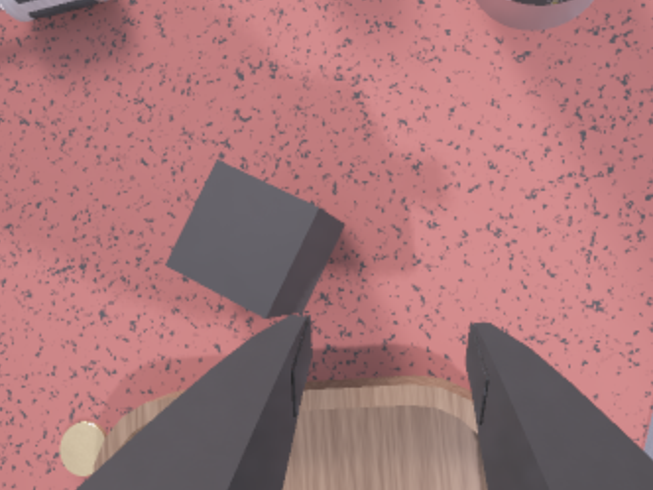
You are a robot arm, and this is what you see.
The camera's distance to the cube at 254,243 comes out to 14cm.
From the viewpoint of this photo, the coin at 81,447 is 18cm away.
The distance between the lens and the surface at 602,32 is 15cm.
The depth of the surface at 122,38 exceeds that of the surface at 594,351 by 6cm.
